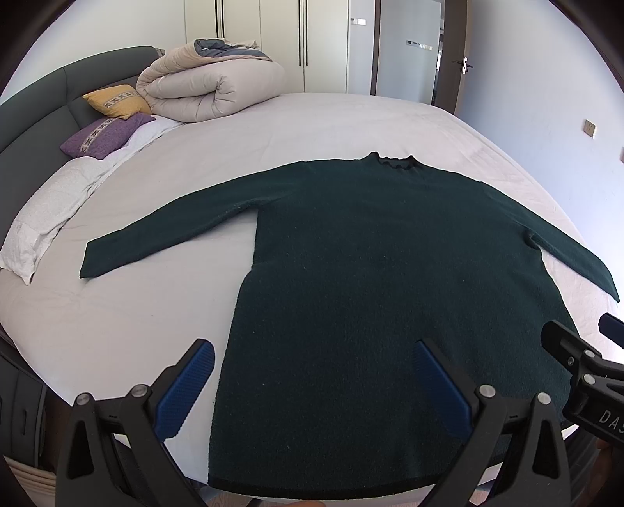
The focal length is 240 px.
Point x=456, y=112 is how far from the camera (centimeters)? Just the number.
166.3
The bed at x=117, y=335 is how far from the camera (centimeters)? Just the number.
21.7
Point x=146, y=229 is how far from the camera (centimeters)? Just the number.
34.4
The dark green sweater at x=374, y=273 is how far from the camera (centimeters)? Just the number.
26.5
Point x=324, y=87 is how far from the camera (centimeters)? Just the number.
188.0
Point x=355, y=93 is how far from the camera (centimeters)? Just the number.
211.4
